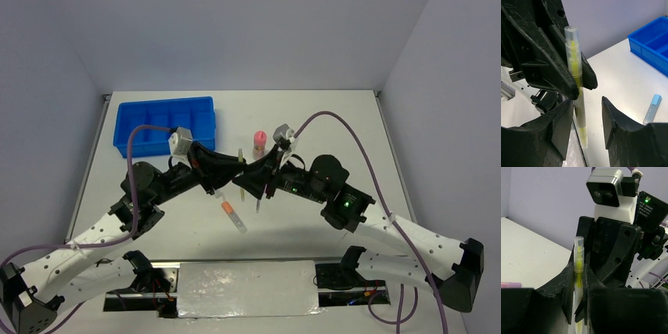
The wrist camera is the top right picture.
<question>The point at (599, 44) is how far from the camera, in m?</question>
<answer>About 0.78m.</answer>
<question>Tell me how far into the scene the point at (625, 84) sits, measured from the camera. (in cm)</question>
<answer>About 54cm.</answer>
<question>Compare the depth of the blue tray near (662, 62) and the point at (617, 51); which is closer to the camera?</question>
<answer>The blue tray near (662, 62).</answer>
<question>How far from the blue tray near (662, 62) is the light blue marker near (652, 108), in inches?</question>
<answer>About 7in.</answer>
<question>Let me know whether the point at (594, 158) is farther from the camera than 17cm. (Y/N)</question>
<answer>Y.</answer>
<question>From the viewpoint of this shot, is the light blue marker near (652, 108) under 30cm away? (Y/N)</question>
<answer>N.</answer>
